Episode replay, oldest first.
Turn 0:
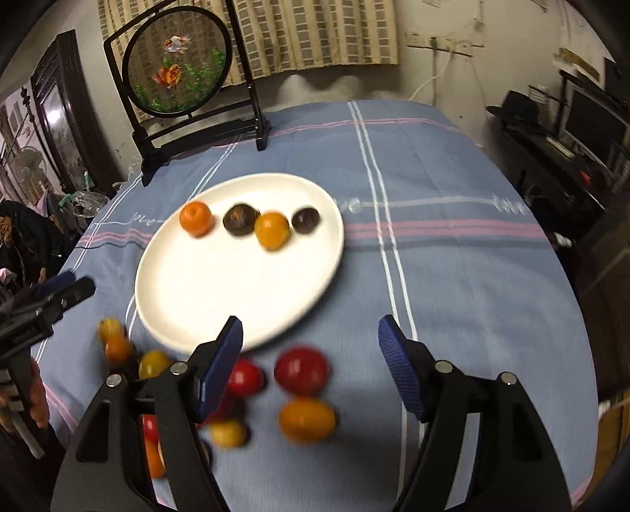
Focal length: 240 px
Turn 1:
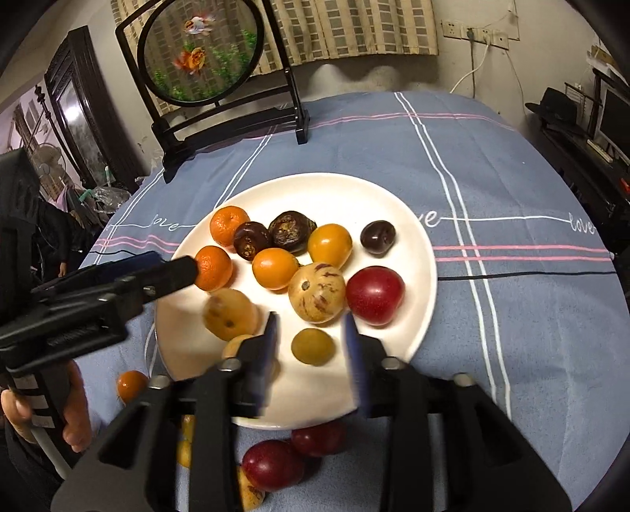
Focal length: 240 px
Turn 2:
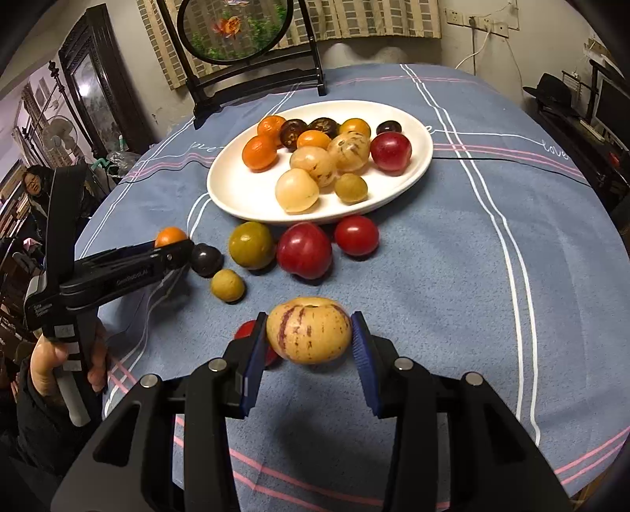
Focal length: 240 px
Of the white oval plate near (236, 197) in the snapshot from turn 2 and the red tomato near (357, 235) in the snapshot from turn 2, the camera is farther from the white oval plate.
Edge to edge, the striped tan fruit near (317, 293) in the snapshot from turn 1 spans 0.04 meters.
